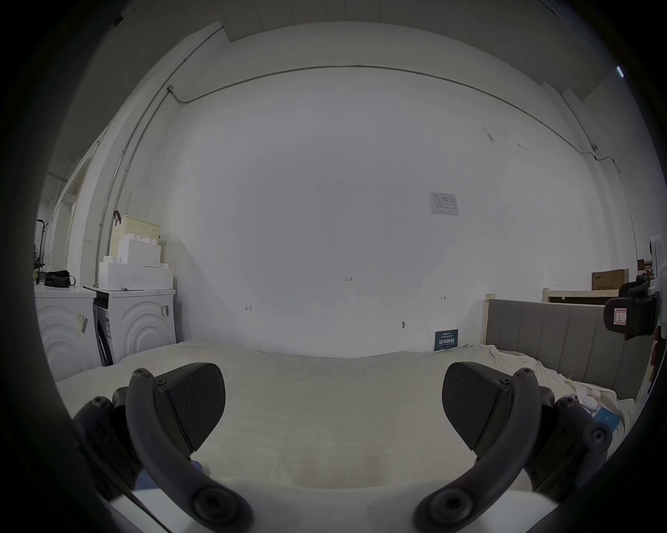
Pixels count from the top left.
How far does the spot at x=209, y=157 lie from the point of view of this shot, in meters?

Close to 1.313 meters.

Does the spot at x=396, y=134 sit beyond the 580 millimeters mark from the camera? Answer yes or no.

yes

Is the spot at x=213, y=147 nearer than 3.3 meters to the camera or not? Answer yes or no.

yes

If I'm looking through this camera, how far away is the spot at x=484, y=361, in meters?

I'd say 0.718 meters.

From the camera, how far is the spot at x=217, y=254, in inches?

About 48.2 inches from the camera.

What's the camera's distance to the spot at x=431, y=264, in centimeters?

Roughly 114.3 centimeters.

